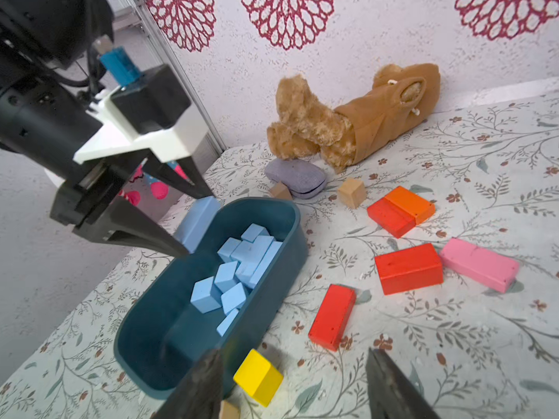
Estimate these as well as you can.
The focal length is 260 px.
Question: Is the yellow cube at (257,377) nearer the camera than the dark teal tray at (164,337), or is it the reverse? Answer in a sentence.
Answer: It looks like the yellow cube is nearer.

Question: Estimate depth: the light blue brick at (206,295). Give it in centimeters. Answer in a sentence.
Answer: The camera is 34.0 cm from the light blue brick at (206,295).

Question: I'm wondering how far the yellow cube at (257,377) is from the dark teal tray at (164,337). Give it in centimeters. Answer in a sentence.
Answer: The distance is about 17.5 cm.

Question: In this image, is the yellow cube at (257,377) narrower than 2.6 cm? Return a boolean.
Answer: False

